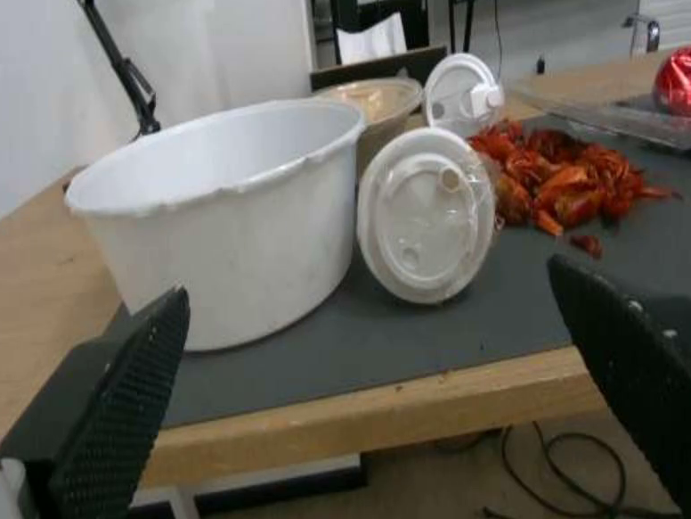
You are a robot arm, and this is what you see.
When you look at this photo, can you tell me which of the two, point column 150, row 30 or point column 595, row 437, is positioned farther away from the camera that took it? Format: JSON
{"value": "point column 595, row 437"}
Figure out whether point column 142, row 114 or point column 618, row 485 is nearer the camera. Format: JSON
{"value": "point column 142, row 114"}
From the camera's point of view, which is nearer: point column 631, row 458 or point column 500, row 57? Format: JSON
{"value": "point column 631, row 458"}
